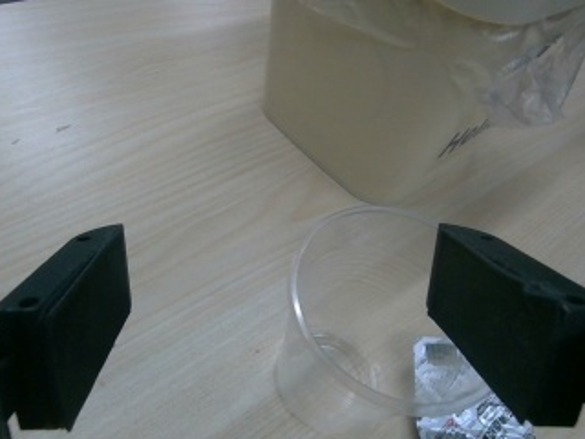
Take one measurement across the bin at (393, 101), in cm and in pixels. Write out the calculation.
Real size: about 18.6 cm
Edge pixels: (264, 101), (563, 101)
Apparent size = 563 - 264 = 299 px
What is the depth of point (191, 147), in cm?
28.7
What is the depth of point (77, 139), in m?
0.28
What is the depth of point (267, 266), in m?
0.23
